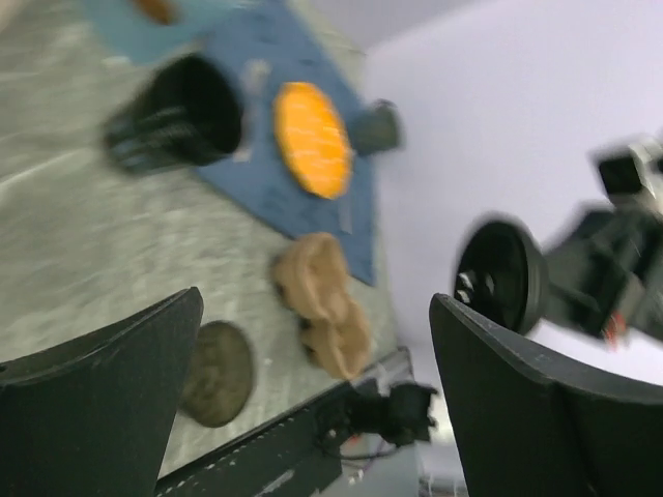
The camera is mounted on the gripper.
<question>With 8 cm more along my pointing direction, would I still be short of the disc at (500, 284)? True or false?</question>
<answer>false</answer>
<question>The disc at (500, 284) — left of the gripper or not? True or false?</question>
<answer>false</answer>
